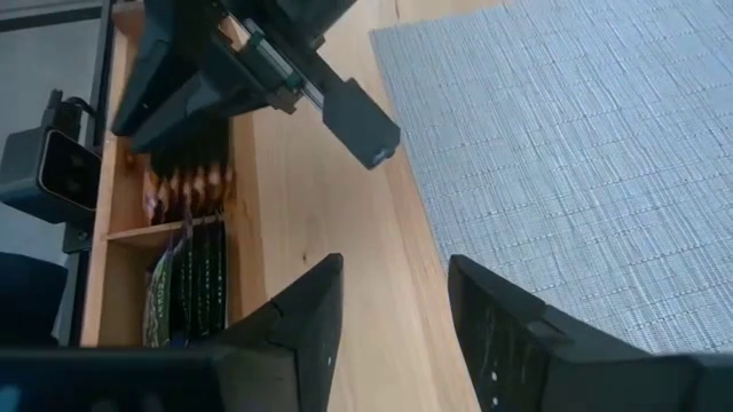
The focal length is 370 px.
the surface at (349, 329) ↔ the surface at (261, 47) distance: 15.8cm
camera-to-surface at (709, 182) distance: 25.2cm
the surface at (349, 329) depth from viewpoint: 22.1cm
